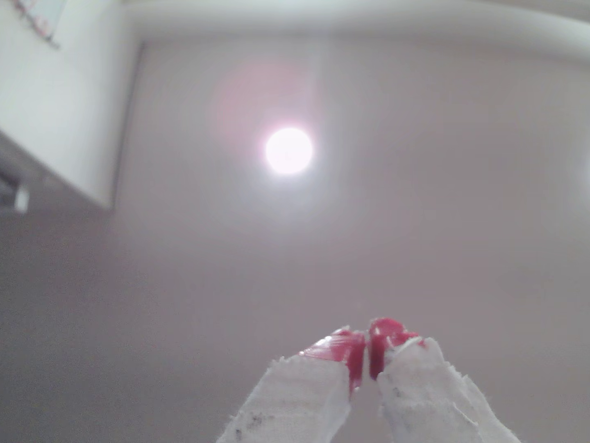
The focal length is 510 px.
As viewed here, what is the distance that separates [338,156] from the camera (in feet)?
2.930

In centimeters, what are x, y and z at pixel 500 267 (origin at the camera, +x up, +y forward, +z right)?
(-8.1, 84.1, 36.4)

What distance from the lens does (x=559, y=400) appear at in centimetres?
79.1

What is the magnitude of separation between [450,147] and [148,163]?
1.841ft

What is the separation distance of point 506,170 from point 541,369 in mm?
381

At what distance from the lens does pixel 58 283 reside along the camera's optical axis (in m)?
0.911

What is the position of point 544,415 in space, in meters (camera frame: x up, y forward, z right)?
(-0.369, 0.790, 0.467)

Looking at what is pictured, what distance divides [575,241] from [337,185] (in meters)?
0.469

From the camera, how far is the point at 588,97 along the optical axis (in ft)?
2.836

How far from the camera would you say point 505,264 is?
84.0 centimetres

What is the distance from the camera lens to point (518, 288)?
0.832 metres

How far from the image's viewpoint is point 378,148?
889 mm

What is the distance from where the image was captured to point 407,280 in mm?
854

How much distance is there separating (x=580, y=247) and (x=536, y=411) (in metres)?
0.325

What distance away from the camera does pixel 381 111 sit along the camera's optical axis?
2.945ft

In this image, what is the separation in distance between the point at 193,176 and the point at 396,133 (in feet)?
1.238

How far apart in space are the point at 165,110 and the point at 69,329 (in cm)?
47.7

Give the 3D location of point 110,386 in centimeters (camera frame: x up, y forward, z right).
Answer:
(-31.8, 87.8, -36.4)
